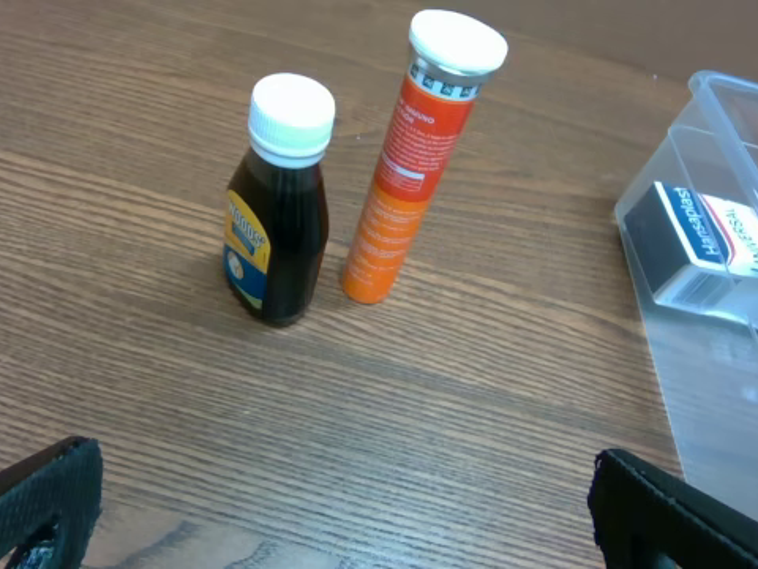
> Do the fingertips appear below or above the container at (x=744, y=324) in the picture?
Below
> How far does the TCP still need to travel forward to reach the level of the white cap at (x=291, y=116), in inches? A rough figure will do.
4 in
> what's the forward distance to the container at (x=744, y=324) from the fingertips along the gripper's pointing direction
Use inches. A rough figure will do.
5 in
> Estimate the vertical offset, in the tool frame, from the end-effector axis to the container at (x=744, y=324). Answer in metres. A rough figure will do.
Down by 0.04 m
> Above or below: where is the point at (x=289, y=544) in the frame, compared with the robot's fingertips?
Below
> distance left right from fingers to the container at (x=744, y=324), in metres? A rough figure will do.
Right by 0.18 m
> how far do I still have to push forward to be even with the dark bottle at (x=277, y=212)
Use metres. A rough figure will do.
0.12 m
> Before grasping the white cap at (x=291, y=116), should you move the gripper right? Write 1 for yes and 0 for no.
0
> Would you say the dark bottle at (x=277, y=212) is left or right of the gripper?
Left
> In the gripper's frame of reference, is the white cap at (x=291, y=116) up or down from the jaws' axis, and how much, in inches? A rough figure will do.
Up by 2 in
